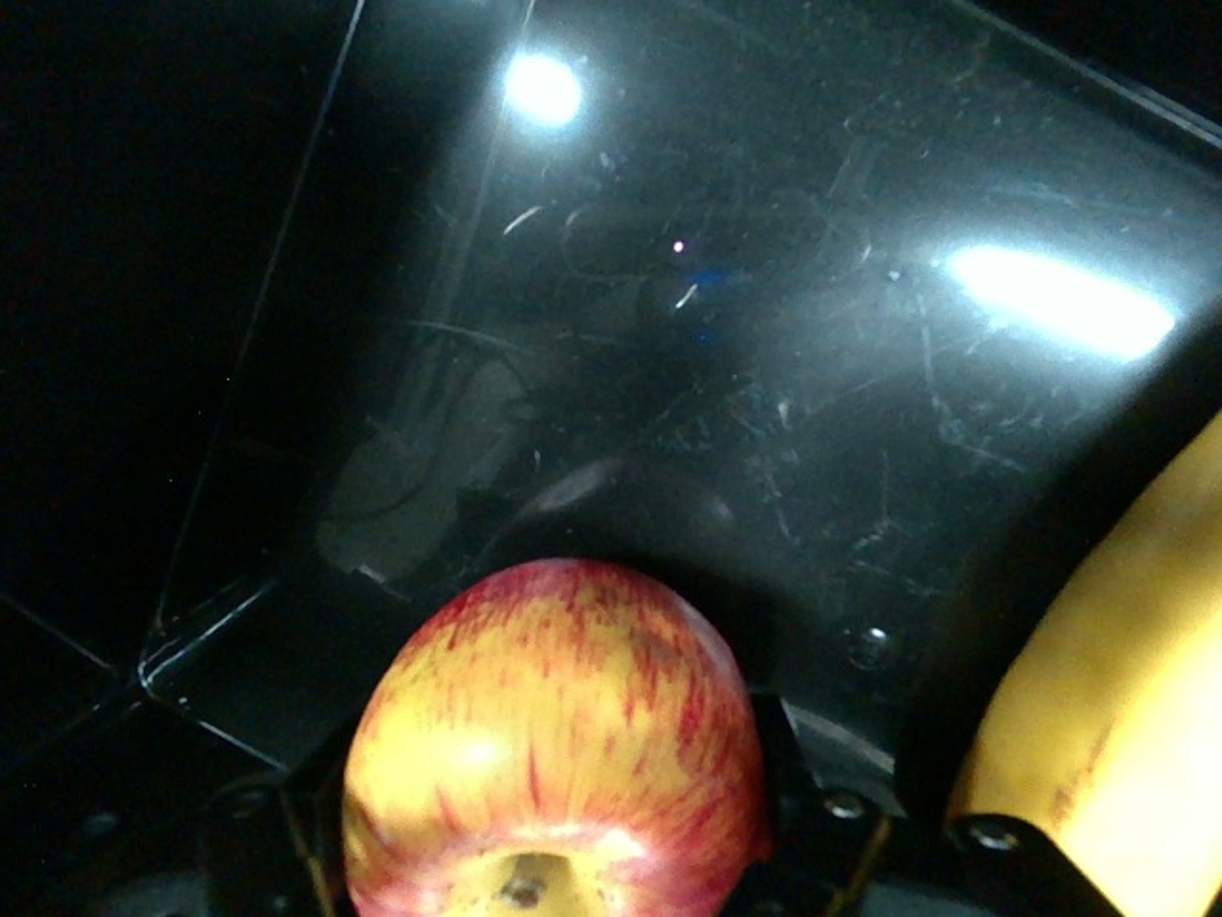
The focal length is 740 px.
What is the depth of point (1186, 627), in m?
0.114
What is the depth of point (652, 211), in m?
0.142
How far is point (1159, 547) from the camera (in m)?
0.122
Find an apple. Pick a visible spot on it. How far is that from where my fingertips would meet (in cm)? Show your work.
Where the fingertips would meet: at (570, 746), depth ~ 16.4 cm
Apple: at (558, 759), depth ~ 10.5 cm
Ahead = object depth - fingertip depth = 10.5 - 16.4 = -5.9 cm
Right of the fingertips ~ 0.2 cm
Down from the fingertips ~ -2.1 cm
Distance = sqrt(ahead**2 + right**2 + down**2) = sqrt((-5.9)**2 + 0.2**2 + (-2.1)**2) = 6.3 cm
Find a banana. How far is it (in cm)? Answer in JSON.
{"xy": [1096, 746], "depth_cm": 12.0}
